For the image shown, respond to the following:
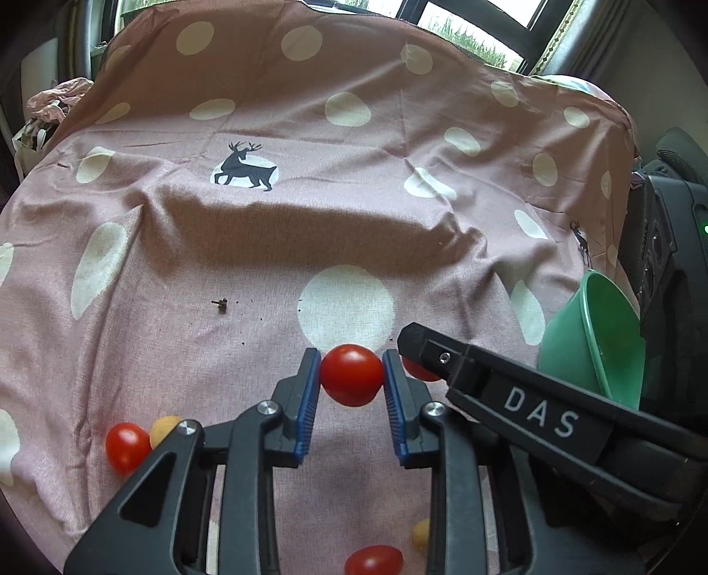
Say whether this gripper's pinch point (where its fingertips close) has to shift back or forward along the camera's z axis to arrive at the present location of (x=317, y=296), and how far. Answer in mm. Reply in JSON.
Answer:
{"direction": "forward", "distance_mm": 52}

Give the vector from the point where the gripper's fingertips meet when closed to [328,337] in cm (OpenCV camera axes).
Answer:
(-1.6, -0.5, 3.8)

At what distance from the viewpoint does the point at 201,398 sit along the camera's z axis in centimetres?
12.4

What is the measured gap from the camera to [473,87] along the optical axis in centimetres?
37.5

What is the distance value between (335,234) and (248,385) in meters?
0.118

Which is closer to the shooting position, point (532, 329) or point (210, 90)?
point (532, 329)

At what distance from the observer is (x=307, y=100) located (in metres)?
0.308

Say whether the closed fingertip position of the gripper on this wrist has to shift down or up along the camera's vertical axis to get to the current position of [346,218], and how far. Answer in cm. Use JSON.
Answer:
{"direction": "up", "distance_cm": 8.6}

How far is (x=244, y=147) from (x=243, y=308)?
0.197 meters

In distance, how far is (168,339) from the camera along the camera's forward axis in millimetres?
135

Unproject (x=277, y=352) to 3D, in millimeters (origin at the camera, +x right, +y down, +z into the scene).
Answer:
(-46, 37, 153)

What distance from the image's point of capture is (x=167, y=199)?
0.489ft

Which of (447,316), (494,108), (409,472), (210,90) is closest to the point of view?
(409,472)

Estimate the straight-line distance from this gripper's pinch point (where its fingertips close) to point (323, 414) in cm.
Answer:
4.0

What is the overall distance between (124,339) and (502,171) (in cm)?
53.9

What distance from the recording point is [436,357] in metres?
0.107

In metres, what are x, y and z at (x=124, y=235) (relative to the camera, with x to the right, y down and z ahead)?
(-0.149, -0.035, 0.126)

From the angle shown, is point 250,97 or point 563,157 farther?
point 563,157

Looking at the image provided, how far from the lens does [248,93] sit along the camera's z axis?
0.307 metres

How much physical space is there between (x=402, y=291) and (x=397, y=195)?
4.31 inches

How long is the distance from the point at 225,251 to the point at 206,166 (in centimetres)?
12.3

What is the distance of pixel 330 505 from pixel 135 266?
185 mm

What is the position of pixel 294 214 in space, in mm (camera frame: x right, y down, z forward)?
(-42, -52, 181)

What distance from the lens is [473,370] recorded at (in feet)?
0.214

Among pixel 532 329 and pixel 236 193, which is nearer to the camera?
pixel 236 193

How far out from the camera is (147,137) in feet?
0.735

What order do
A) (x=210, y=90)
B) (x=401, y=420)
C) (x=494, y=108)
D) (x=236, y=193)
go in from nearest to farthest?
(x=401, y=420) < (x=236, y=193) < (x=210, y=90) < (x=494, y=108)
